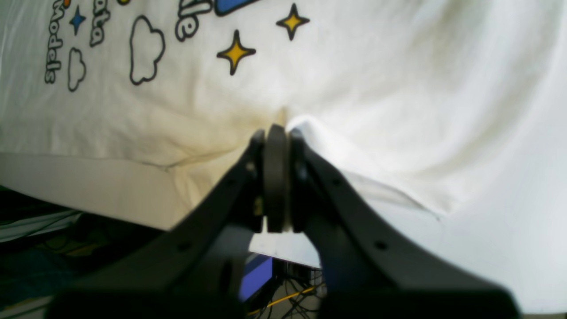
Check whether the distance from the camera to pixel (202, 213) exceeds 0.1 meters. Nope.
